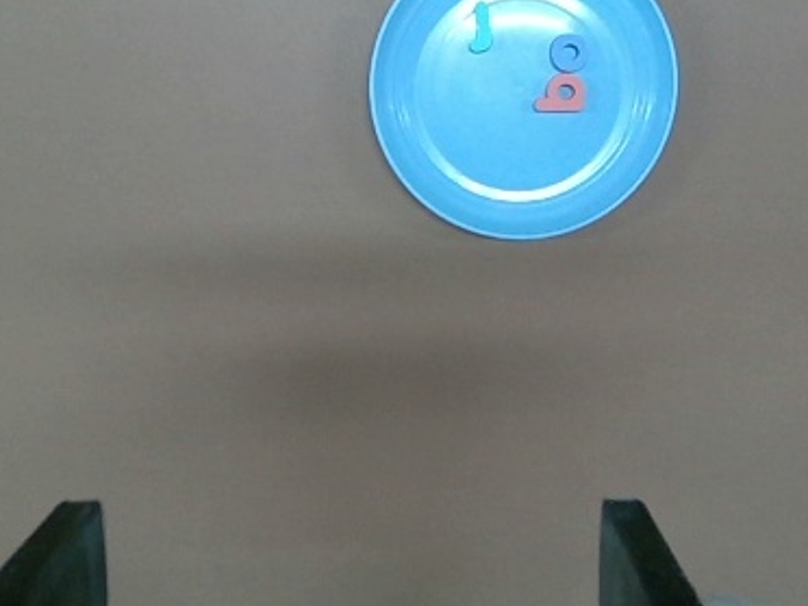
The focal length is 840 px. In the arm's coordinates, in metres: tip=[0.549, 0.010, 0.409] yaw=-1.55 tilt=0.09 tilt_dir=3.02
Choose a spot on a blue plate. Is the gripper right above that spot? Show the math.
Blue plate: pixel (457, 159)
Spot straight below the gripper: (401, 182)
Gap right in the image ≈ 0.038 m
Gap up in the image ≈ 0.015 m
Image right, in the arm's axes = (cos(yaw), sin(yaw)) = (cos(-1.55), sin(-1.55)) = (0.021, -1.000)
Image up, in the arm's axes = (-sin(yaw), cos(yaw)) = (1.000, 0.021)
Move = gap right × image right + gap up × image up = 0.038 × (0.021, -1.000) + 0.015 × (1.000, 0.021) = (0.016, -0.038) m
Target = tip + move = (0.549, 0.010) + (0.016, -0.038) = (0.565, -0.028) m
Length of the move = √(0.016² + (-0.038)²) = 0.041 m
Lined up (within 0.02 m)? 0.041 ≥ 0.02, so no
